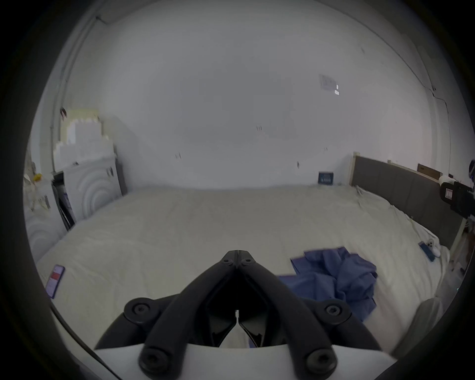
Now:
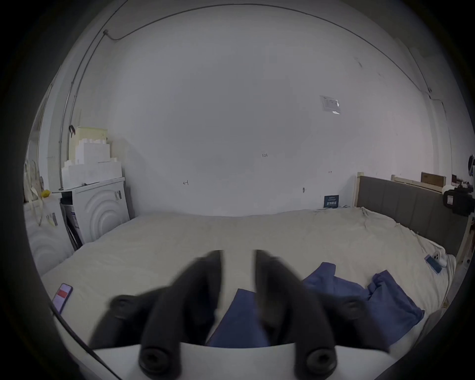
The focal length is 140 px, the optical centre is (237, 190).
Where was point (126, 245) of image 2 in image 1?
[117, 220]
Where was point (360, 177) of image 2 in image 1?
[356, 157]
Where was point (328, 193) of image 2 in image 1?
[323, 169]
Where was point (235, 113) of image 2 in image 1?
[229, 85]
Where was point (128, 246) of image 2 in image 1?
[120, 221]
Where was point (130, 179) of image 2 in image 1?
[122, 155]
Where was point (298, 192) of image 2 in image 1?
[292, 166]
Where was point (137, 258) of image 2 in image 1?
[128, 232]
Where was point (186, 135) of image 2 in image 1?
[179, 107]
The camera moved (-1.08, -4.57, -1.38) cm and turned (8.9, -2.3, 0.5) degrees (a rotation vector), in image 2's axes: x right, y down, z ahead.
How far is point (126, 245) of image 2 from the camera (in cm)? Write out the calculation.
Same point in image 1: (117, 220)
Lens distortion: too large to triangulate
Estimated depth ≈ 55.5 cm
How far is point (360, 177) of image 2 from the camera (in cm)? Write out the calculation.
Same point in image 1: (356, 157)
Lens distortion: too large to triangulate
Estimated depth ≈ 98.3 cm
